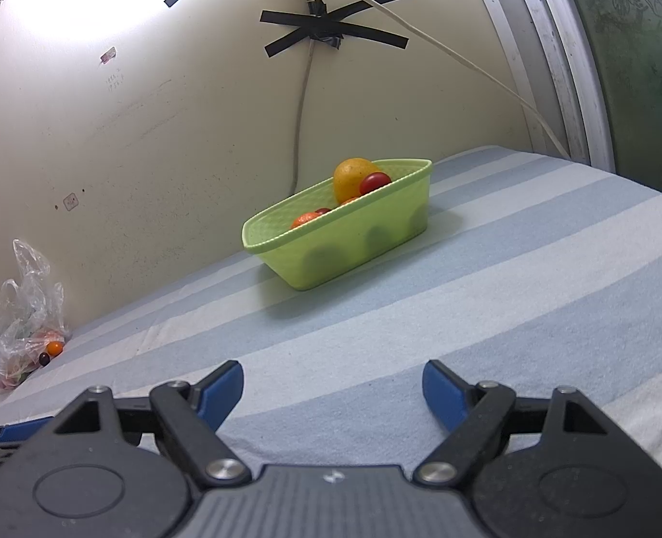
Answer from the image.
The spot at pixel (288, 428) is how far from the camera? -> roughly 167 mm
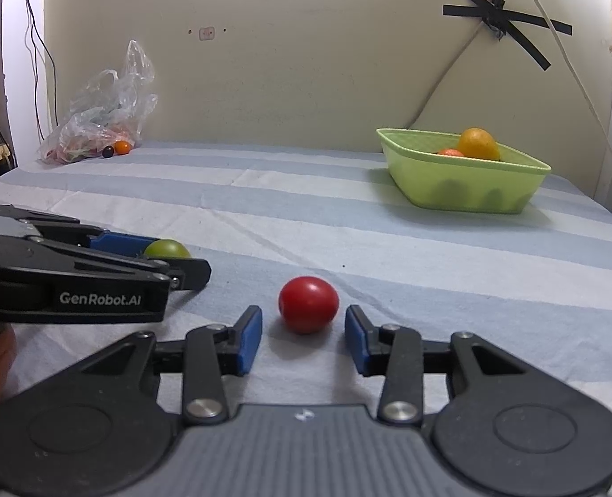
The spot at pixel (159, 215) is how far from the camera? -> roughly 284 mm
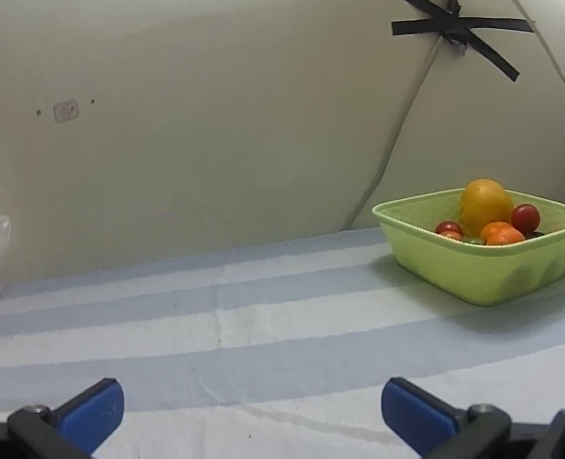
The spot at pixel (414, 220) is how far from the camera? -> roughly 410 mm
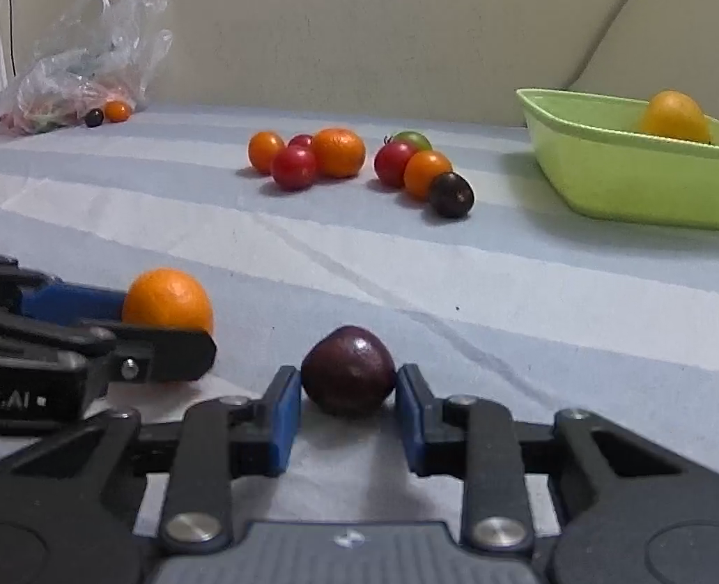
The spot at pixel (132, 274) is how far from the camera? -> roughly 241 mm
